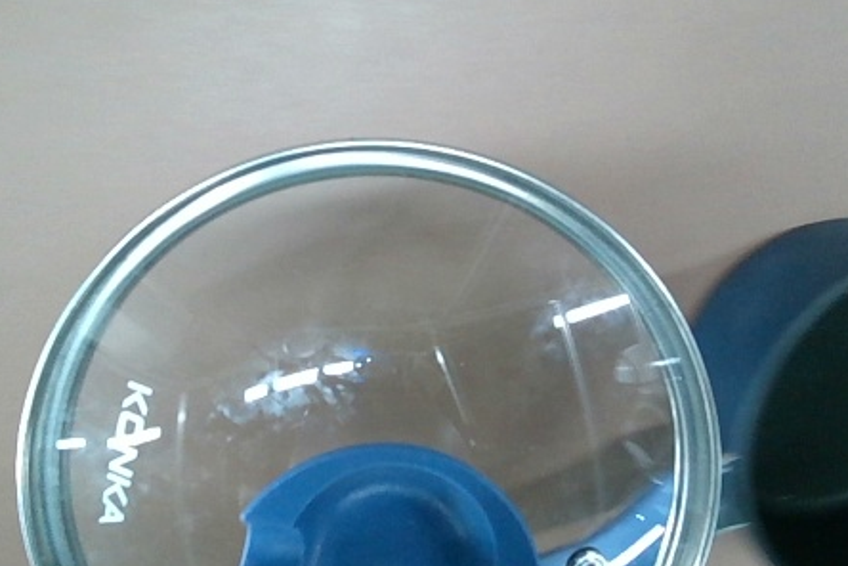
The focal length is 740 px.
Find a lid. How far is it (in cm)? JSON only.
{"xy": [340, 297], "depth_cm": 32.9}
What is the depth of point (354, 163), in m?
0.17
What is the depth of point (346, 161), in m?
0.17
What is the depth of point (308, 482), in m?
0.15
